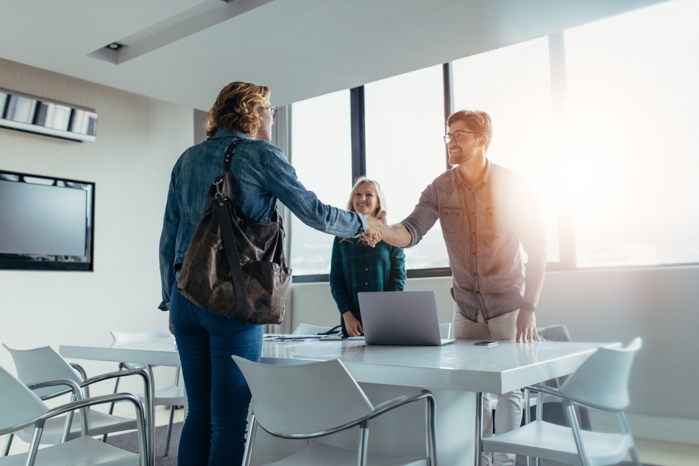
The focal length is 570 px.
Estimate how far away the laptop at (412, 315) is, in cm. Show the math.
Edge pixels: (364, 339), (455, 339)
Actual size ≈ 32.3 cm
Size in pixels = 455 − 364 = 91 px
Distance = focal length × actual size / size in pixels = 570 × 32.3 / 91 = 202.3 cm
